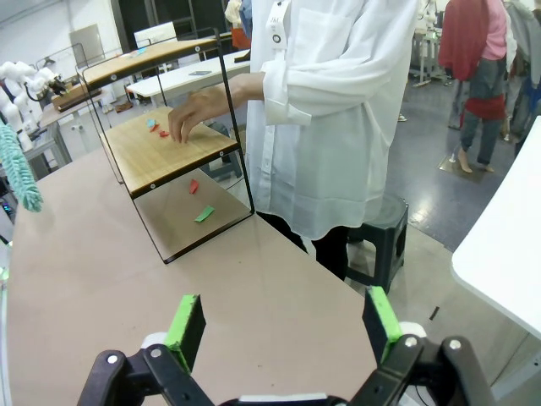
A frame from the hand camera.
Prompt: does the surface at x=167, y=221 exceed 30 cm in distance from the camera
Answer yes or no.
Response: Yes.

Prompt: Am I right that the surface at x=67, y=66 is closer to the camera than the surface at x=500, y=189, or not? Answer yes or no.
Response: No.

Prompt: Report the depth value at the surface at x=394, y=18. Give it in cm. Digits only.
Response: 40.8

